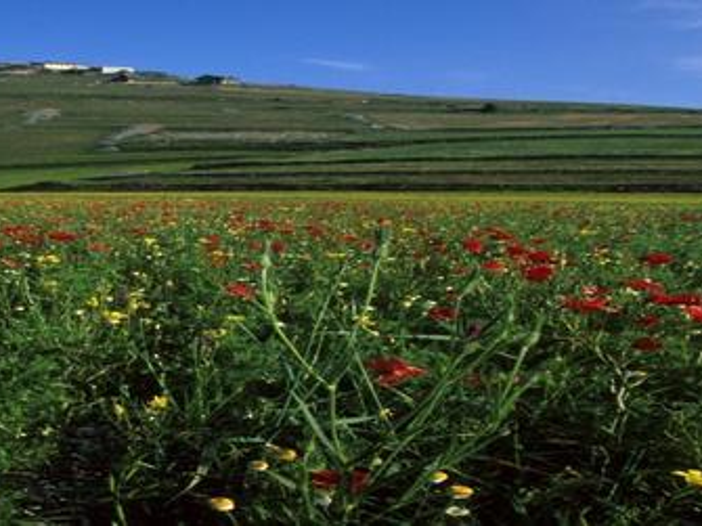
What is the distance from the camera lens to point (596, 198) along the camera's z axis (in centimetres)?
3859

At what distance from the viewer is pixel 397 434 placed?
2.96 meters

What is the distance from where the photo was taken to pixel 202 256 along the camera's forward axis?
7.02m

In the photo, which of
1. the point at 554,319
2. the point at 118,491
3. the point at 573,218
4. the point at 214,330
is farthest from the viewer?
the point at 573,218

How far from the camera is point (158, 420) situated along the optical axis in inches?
118

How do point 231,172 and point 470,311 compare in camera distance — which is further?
point 231,172

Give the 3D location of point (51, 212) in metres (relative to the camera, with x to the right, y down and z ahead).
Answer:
(-5.45, -0.93, 15.89)

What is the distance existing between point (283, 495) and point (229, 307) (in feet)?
7.63

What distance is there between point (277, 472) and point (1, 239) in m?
7.06

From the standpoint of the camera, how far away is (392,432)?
2.63 m

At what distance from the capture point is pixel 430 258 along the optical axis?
25.3 ft

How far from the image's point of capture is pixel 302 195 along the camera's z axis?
41.1 meters

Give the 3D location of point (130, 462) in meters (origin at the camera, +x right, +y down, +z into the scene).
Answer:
(-0.70, 0.64, 2.83)

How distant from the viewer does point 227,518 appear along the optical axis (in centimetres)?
263

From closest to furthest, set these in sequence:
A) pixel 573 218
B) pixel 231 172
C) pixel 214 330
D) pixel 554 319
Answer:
pixel 214 330
pixel 554 319
pixel 573 218
pixel 231 172

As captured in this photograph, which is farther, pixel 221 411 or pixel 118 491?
pixel 221 411

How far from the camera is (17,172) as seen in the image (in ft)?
217

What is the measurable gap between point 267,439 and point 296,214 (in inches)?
572

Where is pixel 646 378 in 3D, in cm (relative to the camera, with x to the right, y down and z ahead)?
(102, 42, 372)

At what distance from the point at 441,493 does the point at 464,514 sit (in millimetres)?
232

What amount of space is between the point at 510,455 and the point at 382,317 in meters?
1.89

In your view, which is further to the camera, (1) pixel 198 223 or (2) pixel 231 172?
(2) pixel 231 172

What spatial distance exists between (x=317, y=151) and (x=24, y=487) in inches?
3092
